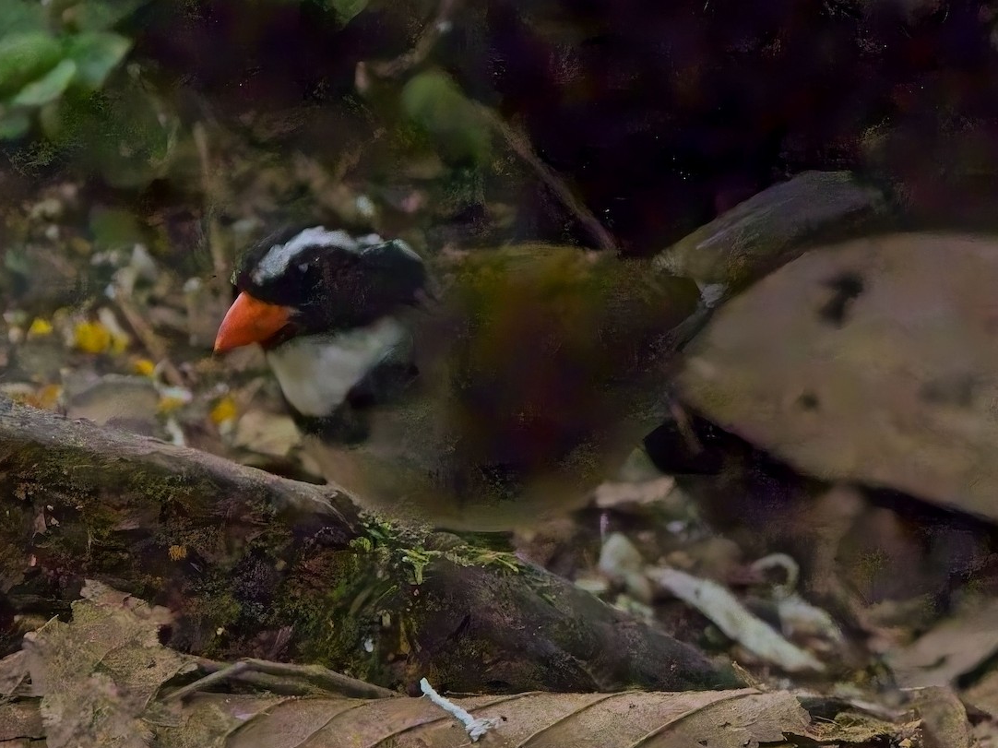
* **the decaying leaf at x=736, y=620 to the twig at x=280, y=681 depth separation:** 3.0 centimeters
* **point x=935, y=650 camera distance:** 22.1 centimeters
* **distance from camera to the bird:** 23.1 centimeters
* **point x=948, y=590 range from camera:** 22.0 centimeters
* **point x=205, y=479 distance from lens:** 21.8 centimeters
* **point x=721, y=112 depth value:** 21.4 centimeters
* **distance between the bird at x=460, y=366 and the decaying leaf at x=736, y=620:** 7.9 centimeters
